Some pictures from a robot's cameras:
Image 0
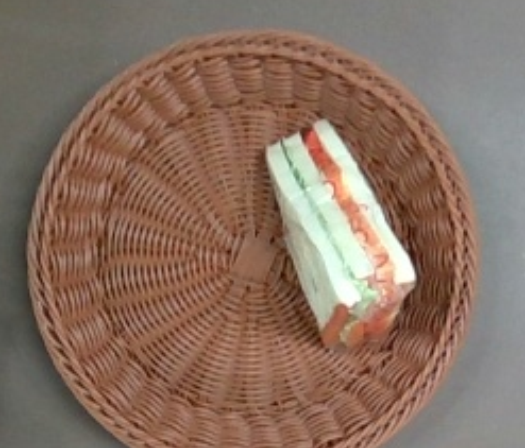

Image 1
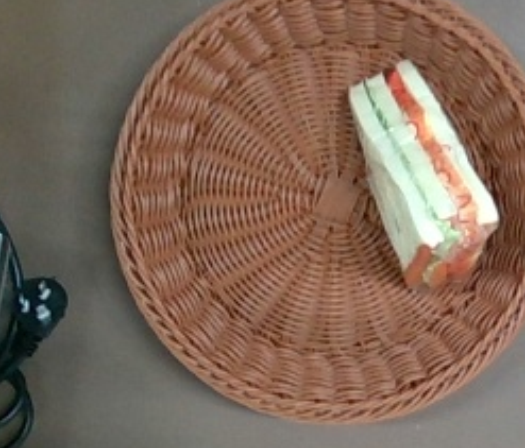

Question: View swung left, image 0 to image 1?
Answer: yes

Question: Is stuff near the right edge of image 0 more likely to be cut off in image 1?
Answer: yes

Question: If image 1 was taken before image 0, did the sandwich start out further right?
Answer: yes

